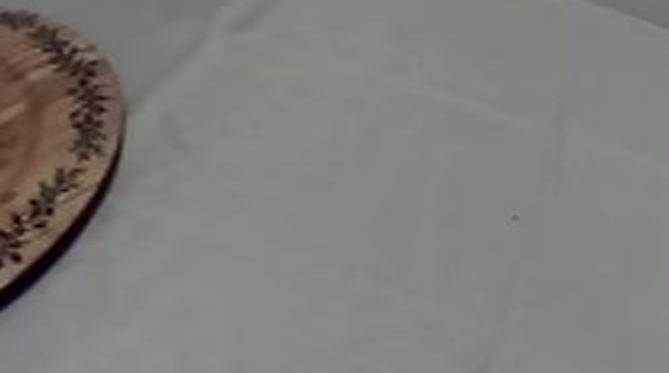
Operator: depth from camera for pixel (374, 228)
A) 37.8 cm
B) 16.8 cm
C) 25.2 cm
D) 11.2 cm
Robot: A
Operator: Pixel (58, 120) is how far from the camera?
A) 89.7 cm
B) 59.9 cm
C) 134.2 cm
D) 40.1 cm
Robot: D
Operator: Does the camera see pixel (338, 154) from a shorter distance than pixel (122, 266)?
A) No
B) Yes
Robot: A
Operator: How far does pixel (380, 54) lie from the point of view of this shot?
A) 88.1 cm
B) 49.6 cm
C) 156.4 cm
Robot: B
